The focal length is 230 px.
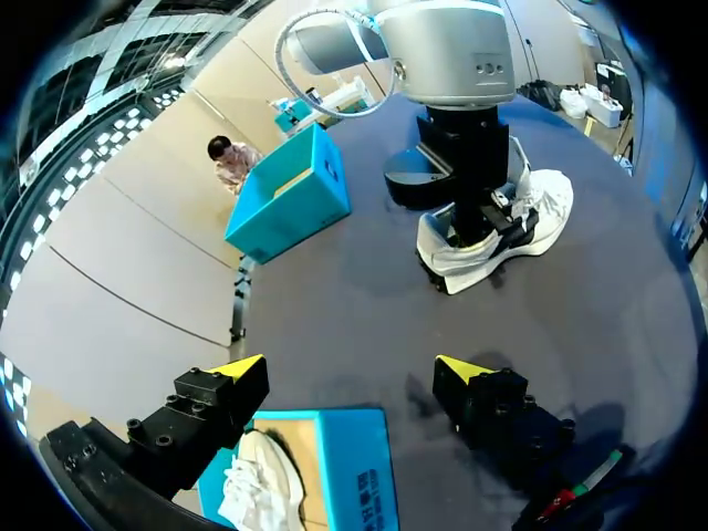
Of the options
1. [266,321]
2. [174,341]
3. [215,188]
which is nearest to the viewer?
[266,321]

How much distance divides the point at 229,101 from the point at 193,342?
243.7 cm

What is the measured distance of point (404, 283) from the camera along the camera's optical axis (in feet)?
1.22

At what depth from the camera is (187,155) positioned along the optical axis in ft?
5.92

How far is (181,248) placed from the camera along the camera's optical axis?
1.61m

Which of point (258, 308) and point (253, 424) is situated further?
point (258, 308)

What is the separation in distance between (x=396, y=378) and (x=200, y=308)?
1.81 metres

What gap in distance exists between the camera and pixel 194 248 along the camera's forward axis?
5.703 ft

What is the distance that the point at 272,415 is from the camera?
210mm

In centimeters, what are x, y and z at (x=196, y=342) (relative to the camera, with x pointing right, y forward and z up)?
(-115.2, 140.2, -52.6)

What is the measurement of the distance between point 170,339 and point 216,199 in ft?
5.27

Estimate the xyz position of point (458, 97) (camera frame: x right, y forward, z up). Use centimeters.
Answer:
(6.9, 10.8, 11.2)

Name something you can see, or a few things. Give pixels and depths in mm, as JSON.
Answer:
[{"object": "shoe", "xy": [542, 211], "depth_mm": 234}]

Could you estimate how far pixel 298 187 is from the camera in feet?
1.48

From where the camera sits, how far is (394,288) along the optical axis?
377 mm

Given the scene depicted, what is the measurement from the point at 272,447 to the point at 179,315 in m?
1.56

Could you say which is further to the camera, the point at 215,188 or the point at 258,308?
the point at 215,188

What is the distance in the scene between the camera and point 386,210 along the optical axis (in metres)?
0.47
